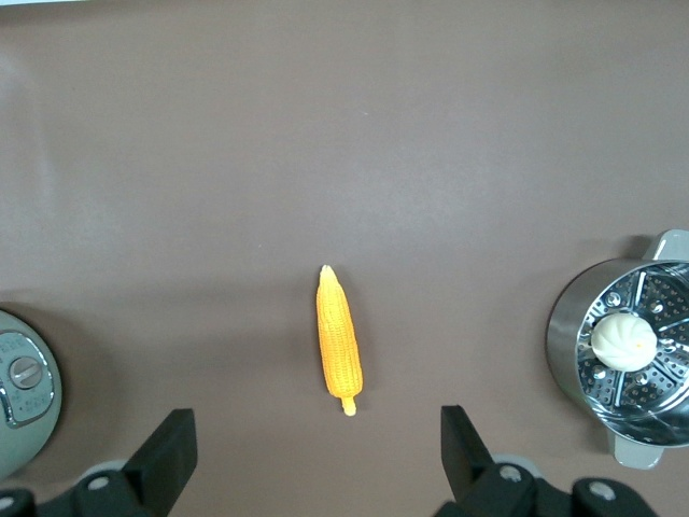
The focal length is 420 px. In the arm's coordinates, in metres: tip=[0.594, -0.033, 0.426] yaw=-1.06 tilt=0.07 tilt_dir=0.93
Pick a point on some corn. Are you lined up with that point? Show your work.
Corn: pixel (338, 347)
Going straight down, the gripper lands at: (345, 287)
Error right in the image ≈ -0.009 m
Error up in the image ≈ -0.075 m
Image right, in the arm's axes = (cos(yaw), sin(yaw)) = (cos(-1.06), sin(-1.06)) = (0.489, -0.872)
Image up, in the arm's axes = (-sin(yaw), cos(yaw)) = (0.872, 0.489)
Move = error right × image right + error up × image up = -0.009 × (0.489, -0.872) + (-0.075) × (0.872, 0.489) = (-0.070, -0.029) m
New position = tip + move = (0.594, -0.033) + (-0.070, -0.029) = (0.524, -0.062) m
Length of the move = √((-0.070)² + (-0.029)²) = 0.076 m
Lined up (within 0.02 m)? 0.076 ≥ 0.02, so no
